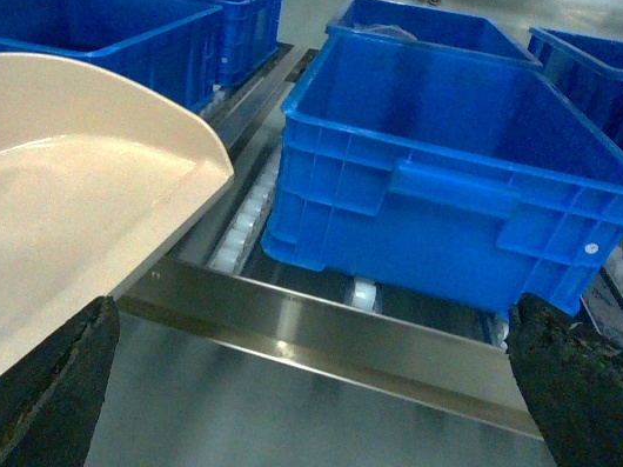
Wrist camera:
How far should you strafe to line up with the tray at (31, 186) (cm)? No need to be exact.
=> Left by 15 centimeters.
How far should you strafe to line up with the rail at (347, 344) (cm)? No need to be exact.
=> Right by 6 centimeters.
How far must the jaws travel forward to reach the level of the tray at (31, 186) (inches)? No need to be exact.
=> 6 inches.
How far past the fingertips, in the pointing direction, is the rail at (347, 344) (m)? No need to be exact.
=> 0.23 meters.
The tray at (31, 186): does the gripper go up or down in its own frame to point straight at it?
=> Down.
